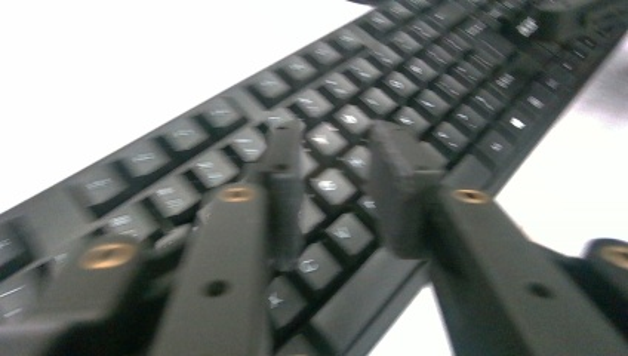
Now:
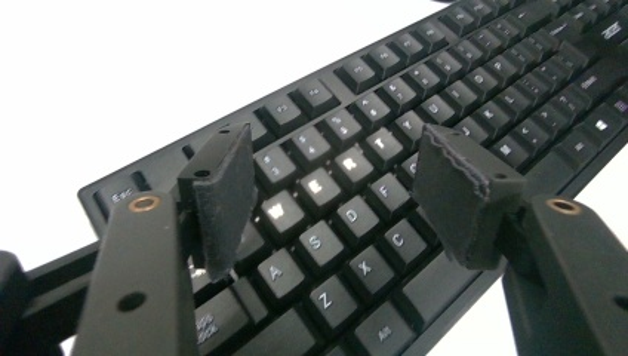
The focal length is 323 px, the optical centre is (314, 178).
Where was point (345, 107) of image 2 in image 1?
[256, 125]
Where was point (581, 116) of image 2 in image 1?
[499, 114]
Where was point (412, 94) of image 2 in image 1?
[326, 106]
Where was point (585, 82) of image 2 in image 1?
[502, 80]
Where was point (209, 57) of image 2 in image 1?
[114, 79]
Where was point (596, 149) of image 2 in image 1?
[511, 148]
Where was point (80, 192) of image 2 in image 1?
out of view
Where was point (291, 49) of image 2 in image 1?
[205, 65]
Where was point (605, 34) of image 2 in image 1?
[519, 29]
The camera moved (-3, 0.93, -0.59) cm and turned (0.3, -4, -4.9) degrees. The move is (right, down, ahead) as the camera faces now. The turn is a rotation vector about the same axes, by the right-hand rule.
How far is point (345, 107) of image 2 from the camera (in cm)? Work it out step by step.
Match in image 1: (256, 125)
Lens distortion: small
Without the rotation = (256, 125) rotated by (-0.3, 4, 4.9) degrees = (284, 123)
Shift in x = 284 − 345 = -61 px
Pixels from centre = 284 − 314 = -30 px
Depth = (focal length × move right − pixels from centre × move ahead) / shift = (323 × (-3) − (-30) × (-0.59)) / (-61) = (-969 − 17.7) / (-61) = -986.7 / (-61) = 16.2 cm
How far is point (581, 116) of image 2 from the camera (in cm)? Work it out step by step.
Match in image 1: (499, 114)
Lens distortion: small
Without the rotation = (499, 114) rotated by (-0.3, 4, 4.9) degrees = (535, 131)
Shift in x = 535 − 581 = -46 px
Pixels from centre = 535 − 314 = 221 px
Depth = (focal length × move right − pixels from centre × move ahead) / shift = (323 × (-3) − 221 × (-0.59)) / (-46) = (-969 − (-130.39)) / (-46) = -838.61 / (-46) = 18.2 cm
